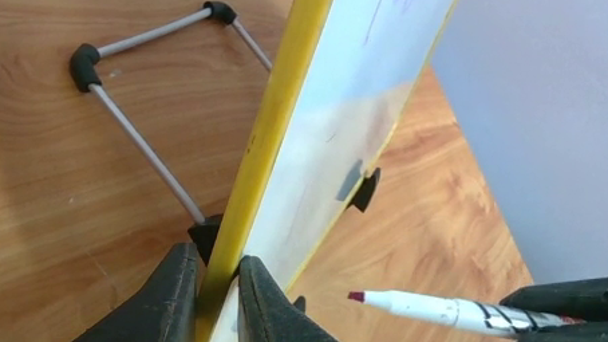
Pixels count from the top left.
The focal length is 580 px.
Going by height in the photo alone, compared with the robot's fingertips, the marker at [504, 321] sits lower.
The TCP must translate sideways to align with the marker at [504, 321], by 90 millimetres right.
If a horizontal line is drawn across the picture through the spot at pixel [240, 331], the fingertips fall above it.
